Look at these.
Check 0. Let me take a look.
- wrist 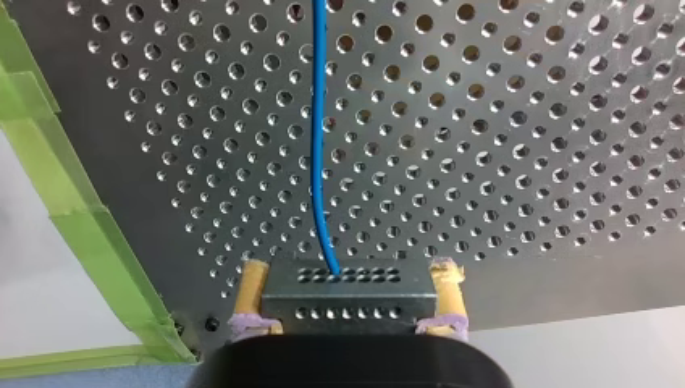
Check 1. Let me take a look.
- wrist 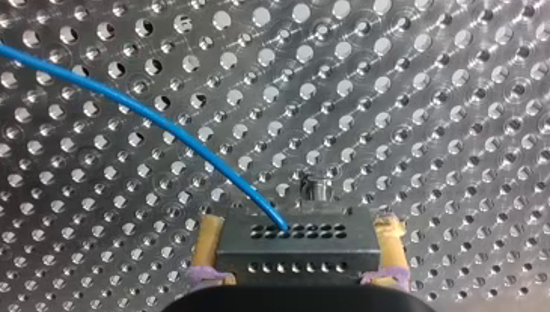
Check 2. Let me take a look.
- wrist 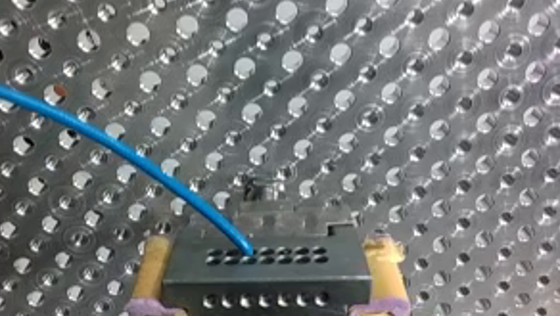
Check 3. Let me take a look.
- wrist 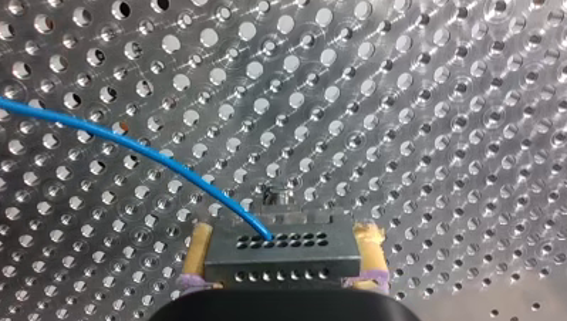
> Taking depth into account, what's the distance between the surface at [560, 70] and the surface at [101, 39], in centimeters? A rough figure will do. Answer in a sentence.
A straight line from the surface at [560, 70] to the surface at [101, 39] would be 25 centimetres long.
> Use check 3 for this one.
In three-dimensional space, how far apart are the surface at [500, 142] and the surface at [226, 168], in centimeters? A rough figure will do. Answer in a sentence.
From the surface at [500, 142] to the surface at [226, 168] it is 16 centimetres.
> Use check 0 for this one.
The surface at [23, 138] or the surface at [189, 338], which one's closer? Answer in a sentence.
Looking at the surface at [189, 338] and the surface at [23, 138], the camera sits closer to the surface at [23, 138].
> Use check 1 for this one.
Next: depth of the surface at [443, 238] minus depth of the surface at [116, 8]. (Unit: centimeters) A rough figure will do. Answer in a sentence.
The additional distance from the camera to the surface at [443, 238], beyond the surface at [116, 8], is 5 centimetres.
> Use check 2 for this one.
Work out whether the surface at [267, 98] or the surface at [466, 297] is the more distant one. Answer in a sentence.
In terms of distance to the camera, between the surface at [267, 98] and the surface at [466, 297] the larger belongs to the surface at [466, 297].
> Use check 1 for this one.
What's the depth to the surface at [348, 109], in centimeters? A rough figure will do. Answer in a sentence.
Seen from the camera, the surface at [348, 109] lies at a depth of 25 centimetres.
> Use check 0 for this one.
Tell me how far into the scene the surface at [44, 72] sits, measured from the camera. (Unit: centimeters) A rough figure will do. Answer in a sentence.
The camera is separated from the surface at [44, 72] by 27 centimetres.
